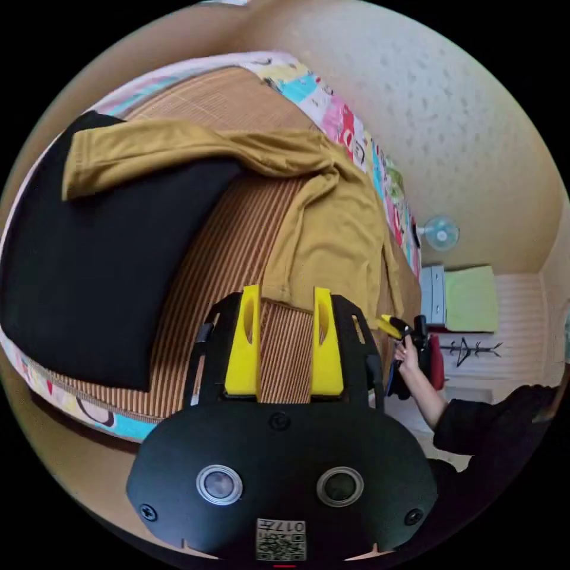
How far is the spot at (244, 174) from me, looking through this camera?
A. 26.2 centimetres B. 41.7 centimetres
A
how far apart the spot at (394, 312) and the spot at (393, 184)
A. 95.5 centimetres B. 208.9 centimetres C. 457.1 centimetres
A
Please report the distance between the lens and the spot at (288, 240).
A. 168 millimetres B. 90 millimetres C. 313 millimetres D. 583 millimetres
C
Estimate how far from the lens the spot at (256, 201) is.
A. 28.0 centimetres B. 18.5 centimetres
A
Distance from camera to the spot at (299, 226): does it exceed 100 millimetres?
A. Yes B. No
A
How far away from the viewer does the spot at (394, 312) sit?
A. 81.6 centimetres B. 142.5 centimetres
A
